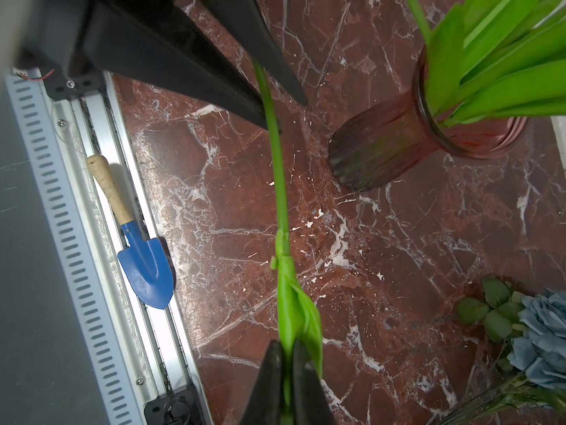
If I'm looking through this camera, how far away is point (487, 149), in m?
0.180 meters
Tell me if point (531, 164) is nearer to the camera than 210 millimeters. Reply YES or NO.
NO
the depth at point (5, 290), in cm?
32.6 centimeters
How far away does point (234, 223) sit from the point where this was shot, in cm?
36.3 centimeters
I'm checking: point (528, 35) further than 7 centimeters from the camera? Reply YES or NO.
YES
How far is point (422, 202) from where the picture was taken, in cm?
40.1 centimeters
